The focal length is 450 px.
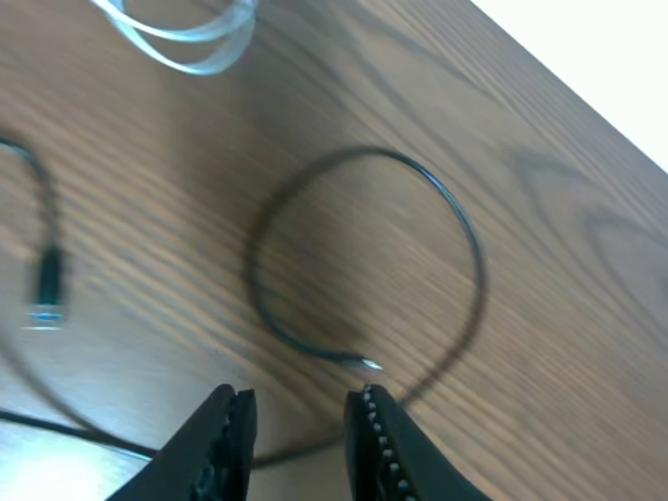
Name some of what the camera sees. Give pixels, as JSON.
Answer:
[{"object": "looped black cable", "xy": [370, 150]}]

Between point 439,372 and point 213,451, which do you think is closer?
point 213,451

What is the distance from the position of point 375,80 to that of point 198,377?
0.249m

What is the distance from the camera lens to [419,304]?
0.337 meters

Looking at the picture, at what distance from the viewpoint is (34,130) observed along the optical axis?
0.248 meters

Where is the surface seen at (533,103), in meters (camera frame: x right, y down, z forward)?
(0.174, -0.129, 0.408)

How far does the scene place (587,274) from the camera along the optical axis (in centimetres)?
40.7

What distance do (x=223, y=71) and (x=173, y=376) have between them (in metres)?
0.200

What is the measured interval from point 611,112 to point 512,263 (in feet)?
0.574

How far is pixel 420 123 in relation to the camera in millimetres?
359

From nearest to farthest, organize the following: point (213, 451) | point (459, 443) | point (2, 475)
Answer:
1. point (213, 451)
2. point (2, 475)
3. point (459, 443)

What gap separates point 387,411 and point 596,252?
1.319 ft

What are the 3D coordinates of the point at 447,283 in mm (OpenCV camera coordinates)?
(84, 25, 348)

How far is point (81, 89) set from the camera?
0.262 meters

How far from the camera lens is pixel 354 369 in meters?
0.309

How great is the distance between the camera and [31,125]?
0.815 feet

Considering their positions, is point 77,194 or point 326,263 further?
point 326,263

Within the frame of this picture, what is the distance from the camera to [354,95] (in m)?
0.338
